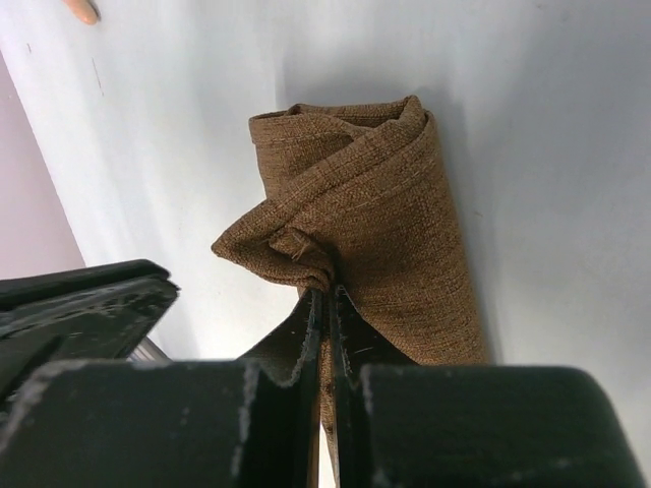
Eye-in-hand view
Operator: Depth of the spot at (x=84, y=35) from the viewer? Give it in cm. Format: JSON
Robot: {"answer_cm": 28}
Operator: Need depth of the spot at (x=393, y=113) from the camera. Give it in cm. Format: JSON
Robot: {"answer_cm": 13}
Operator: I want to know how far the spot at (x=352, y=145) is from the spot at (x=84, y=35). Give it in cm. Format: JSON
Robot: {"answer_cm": 27}
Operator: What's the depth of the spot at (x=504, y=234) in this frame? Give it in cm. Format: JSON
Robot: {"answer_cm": 14}
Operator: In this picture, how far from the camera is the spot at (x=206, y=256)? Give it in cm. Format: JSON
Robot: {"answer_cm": 29}
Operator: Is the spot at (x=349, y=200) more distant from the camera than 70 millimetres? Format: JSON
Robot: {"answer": true}
